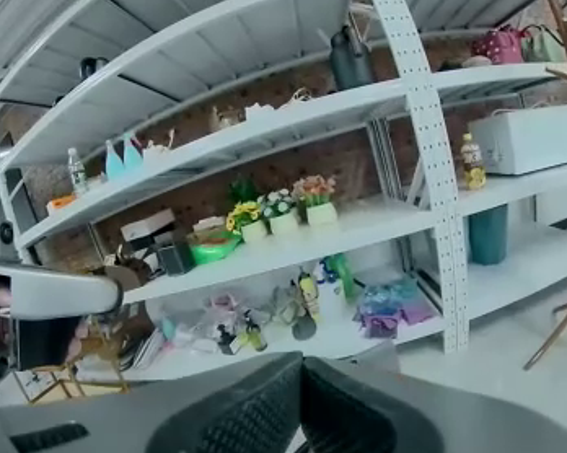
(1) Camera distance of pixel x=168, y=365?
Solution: The camera is 42 in from pixel x=168, y=365.
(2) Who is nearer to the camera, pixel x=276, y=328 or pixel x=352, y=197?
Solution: Closer: pixel x=276, y=328
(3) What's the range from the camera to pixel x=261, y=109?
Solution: Around 33 in.
